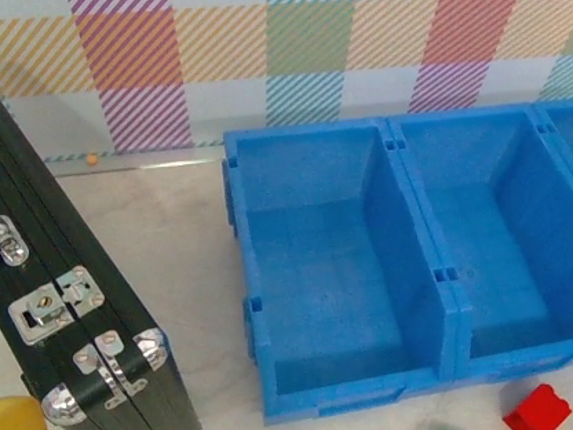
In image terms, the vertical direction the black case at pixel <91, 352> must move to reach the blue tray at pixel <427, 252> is up.
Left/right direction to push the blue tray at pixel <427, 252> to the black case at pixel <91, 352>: left.
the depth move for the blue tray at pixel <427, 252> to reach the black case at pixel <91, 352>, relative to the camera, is closer
